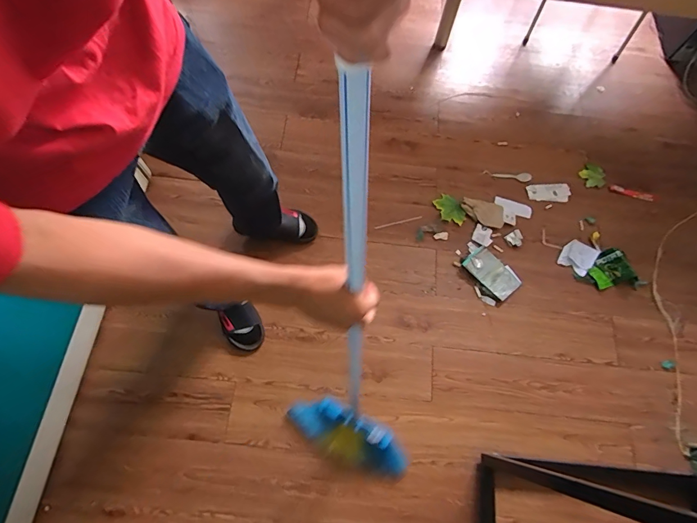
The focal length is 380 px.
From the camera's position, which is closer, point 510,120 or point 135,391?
point 135,391

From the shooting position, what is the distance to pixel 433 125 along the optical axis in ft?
5.235

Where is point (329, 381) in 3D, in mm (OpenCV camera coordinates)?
(-60, 367, 1178)

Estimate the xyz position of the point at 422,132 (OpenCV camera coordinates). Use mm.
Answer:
(305, -530, 1584)

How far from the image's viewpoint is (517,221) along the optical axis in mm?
1400

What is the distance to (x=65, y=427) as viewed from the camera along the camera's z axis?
3.671 feet

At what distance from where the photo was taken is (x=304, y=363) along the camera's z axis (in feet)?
3.946

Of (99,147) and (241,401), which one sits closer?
(99,147)

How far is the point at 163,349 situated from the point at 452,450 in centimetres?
92.7

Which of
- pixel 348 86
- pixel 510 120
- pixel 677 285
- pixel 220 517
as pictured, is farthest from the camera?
pixel 510 120

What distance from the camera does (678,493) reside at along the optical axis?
1021 mm

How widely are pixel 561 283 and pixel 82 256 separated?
1394 mm

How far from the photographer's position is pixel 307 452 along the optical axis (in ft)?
3.687

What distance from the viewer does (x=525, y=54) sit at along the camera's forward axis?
177.6 cm

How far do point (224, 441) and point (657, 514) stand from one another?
1.239m

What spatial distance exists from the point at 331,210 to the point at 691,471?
4.400 ft

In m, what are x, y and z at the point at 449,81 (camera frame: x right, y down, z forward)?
(0.464, -0.824, 1.755)

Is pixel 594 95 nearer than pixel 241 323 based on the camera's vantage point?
No

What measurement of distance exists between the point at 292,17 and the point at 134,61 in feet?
5.456

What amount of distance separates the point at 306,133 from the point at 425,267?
71.1 cm

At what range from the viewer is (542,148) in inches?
58.66

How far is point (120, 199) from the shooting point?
1.702ft

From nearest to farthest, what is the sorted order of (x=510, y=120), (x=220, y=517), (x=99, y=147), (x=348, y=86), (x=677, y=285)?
1. (x=348, y=86)
2. (x=99, y=147)
3. (x=220, y=517)
4. (x=677, y=285)
5. (x=510, y=120)
